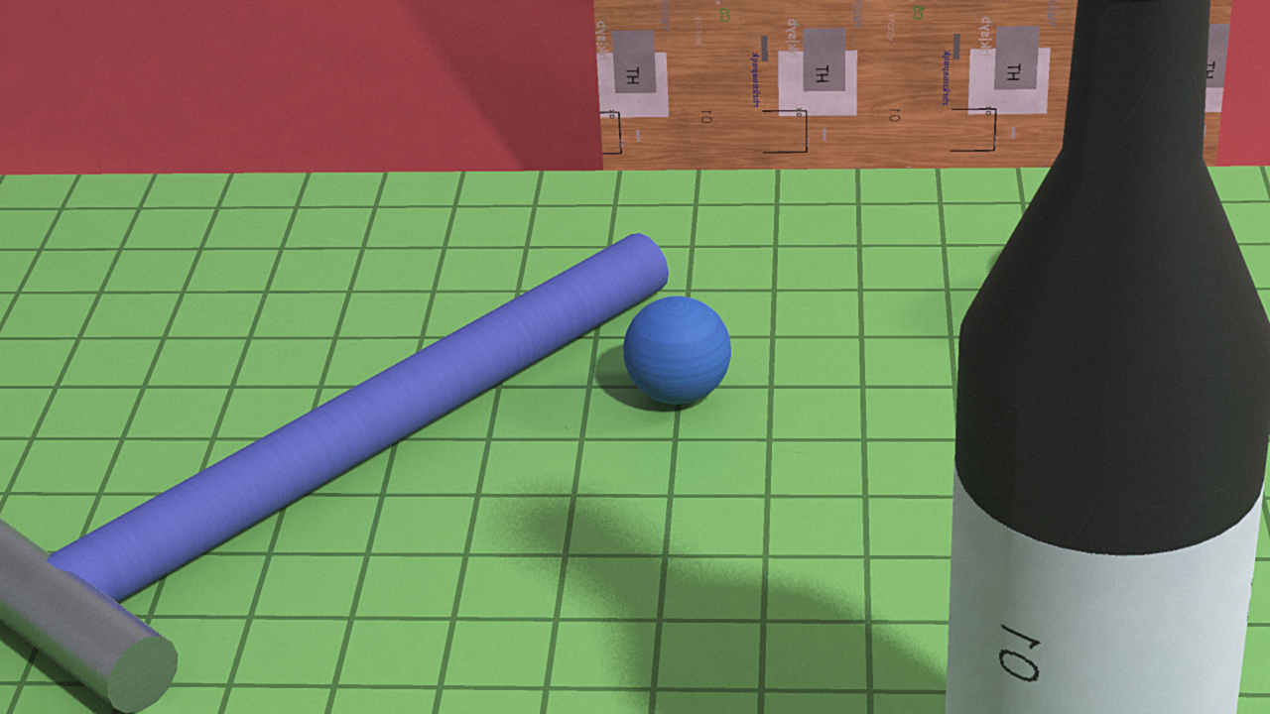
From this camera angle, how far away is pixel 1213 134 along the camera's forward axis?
7.176 ft

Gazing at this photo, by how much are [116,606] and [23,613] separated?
1.27 inches

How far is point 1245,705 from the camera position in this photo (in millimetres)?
753

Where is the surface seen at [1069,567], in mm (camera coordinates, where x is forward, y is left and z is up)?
(584, -104, -50)

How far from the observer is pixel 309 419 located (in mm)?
861

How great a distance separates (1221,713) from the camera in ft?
2.044

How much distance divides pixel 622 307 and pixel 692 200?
101 millimetres

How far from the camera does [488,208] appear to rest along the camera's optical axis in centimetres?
103.2

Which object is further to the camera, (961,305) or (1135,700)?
(961,305)

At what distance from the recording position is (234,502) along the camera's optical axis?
2.731ft

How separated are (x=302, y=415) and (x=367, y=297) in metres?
0.083

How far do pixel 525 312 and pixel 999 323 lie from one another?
36.4cm

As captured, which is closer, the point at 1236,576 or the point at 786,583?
the point at 1236,576

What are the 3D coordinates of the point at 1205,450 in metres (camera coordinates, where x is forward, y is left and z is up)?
(0.565, -0.132, -0.022)

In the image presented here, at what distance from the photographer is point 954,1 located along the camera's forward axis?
6.995 feet

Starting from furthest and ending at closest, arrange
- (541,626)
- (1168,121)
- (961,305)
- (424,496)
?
1. (961,305)
2. (424,496)
3. (541,626)
4. (1168,121)

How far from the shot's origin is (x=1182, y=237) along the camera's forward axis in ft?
1.811

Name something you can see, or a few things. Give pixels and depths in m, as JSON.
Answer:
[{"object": "hammer", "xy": [282, 472], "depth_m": 0.845}]
